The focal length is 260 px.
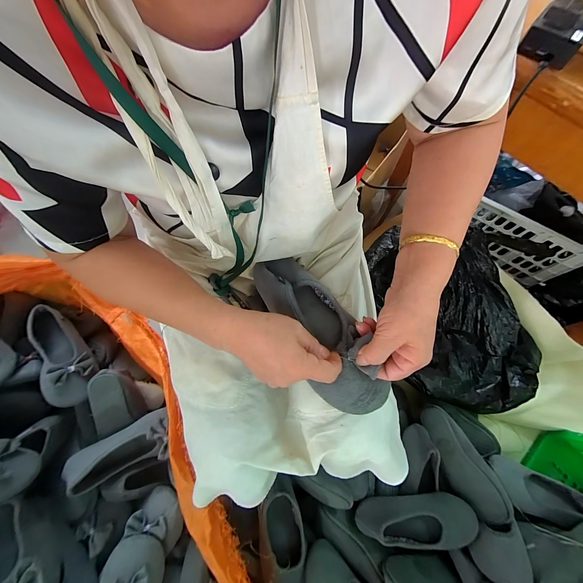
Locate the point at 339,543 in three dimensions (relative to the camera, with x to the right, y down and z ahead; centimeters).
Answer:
(10.0, 52.3, 53.1)

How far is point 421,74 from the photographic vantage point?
17.5 centimetres

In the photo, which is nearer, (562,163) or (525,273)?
(562,163)

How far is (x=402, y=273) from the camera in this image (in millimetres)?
284

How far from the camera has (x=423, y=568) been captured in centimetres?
51.5

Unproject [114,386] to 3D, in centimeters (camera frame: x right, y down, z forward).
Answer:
(-36.9, 19.8, 53.6)

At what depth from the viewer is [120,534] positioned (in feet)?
1.73

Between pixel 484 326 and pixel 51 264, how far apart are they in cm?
98.7

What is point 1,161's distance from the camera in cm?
18.4

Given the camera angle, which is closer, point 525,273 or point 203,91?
point 203,91

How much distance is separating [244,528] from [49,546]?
0.35m

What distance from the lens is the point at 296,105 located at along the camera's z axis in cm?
17.4

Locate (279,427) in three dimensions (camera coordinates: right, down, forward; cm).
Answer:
(-1.7, 19.6, 36.9)

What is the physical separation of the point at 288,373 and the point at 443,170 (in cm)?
26.6

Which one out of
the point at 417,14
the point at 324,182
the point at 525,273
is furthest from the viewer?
the point at 525,273

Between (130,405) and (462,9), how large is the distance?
727 mm

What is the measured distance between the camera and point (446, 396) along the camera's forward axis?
62.1cm

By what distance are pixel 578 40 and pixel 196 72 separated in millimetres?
522

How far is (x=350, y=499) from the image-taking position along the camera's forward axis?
51.7 cm

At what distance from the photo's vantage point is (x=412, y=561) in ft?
1.70

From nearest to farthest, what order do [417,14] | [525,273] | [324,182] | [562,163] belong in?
[417,14] < [324,182] < [562,163] < [525,273]

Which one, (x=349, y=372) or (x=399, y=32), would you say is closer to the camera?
(x=399, y=32)

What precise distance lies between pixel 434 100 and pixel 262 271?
258mm
